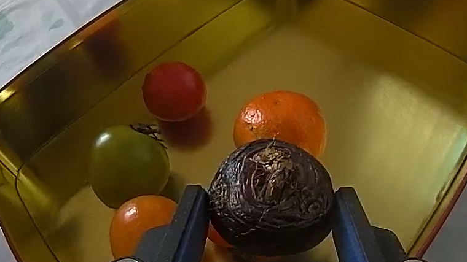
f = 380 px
> If I tell a helper to swap the dark brown fruit near [271, 196] with the green tomato near [128, 162], in which direction would they carry the dark brown fruit near [271, 196] across the image, right or left?
left
> If I drag the dark brown fruit near [271, 196] straight away from the green tomato near [128, 162], which way does it move in the image, right or left?
right
